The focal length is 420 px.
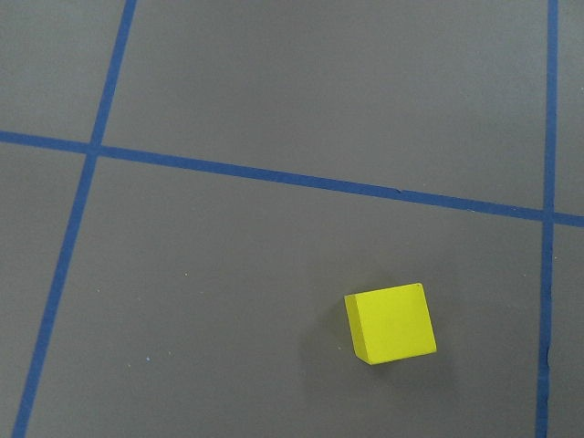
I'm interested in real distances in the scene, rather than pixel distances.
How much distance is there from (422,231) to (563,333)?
136 millimetres

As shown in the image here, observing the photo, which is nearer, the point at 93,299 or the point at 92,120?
the point at 93,299

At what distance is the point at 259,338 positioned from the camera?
31.6 centimetres

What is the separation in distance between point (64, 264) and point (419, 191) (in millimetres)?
282

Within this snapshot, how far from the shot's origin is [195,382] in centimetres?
30.9

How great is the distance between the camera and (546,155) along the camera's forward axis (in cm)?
35.9

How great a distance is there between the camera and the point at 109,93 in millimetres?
342

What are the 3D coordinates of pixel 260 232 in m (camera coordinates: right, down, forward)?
(-0.025, 0.009, 0.330)

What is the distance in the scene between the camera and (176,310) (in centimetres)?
31.6

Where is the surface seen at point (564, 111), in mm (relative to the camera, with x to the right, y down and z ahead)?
(239, -96, 370)

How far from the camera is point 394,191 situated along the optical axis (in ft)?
1.124

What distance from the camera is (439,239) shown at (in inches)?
13.31

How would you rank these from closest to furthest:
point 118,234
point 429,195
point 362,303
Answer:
point 362,303
point 118,234
point 429,195

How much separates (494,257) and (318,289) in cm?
14.4

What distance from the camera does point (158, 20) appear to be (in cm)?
35.7

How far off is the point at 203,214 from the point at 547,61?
0.332 metres

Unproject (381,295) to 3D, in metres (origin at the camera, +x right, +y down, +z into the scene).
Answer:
(0.064, 0.053, 0.303)

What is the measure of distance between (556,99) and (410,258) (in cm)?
20.0

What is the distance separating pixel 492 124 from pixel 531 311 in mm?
155

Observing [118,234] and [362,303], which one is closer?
[362,303]

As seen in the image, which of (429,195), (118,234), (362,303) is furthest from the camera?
(429,195)

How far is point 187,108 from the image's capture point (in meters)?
0.343
